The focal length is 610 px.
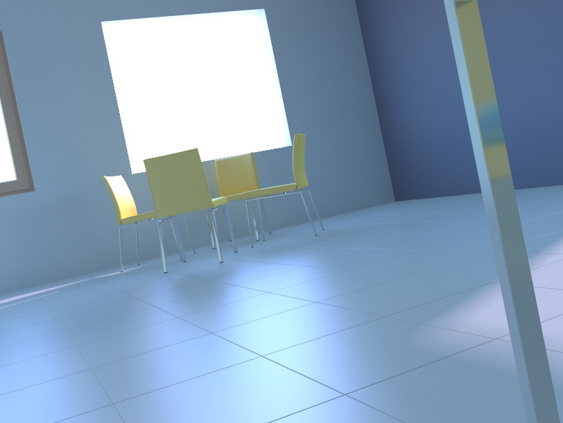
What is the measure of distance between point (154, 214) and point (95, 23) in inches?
70.1

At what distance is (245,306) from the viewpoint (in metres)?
2.12

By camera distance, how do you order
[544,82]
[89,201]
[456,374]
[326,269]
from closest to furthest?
[456,374]
[326,269]
[544,82]
[89,201]

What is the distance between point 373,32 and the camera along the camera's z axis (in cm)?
578

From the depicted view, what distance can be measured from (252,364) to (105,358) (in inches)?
22.4

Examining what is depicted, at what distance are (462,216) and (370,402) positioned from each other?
268cm

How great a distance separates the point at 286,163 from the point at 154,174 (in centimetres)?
205

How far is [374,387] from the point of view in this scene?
1.10 m

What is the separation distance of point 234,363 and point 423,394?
0.54 m

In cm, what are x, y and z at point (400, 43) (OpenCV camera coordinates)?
(105, -149, 546)

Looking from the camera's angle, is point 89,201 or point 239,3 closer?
point 89,201

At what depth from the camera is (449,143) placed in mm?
5154

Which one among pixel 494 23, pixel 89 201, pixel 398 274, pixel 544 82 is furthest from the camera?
pixel 89 201

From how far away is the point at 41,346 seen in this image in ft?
7.01

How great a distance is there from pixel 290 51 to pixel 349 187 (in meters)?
1.37

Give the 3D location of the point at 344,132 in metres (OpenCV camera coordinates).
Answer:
(0.60, -0.75, 5.83)

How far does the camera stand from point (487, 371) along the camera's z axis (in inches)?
42.3

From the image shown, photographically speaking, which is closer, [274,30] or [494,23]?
[494,23]

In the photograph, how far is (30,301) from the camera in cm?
366

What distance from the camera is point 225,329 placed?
182cm

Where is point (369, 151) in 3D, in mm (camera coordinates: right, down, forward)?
(842, -574, 5929)

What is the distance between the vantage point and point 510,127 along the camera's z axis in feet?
14.9

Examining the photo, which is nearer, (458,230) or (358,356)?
(358,356)
